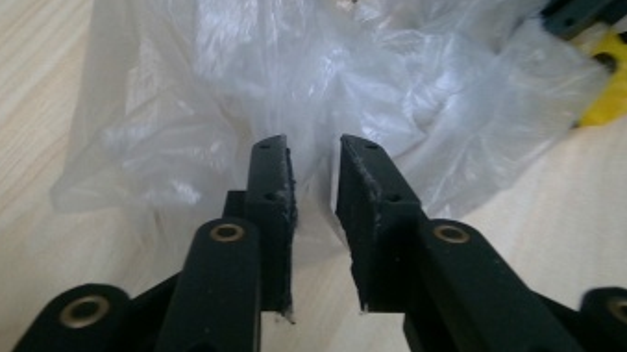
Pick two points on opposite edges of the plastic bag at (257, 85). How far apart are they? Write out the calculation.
Physical span ≈ 18.6 cm
Edges: (86, 66), (572, 120)
Span in the image = √((572 - 86)² + (120 - 66)²) = 489 px
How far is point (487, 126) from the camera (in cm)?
13.4
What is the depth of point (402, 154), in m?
0.128
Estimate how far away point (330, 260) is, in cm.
13.3
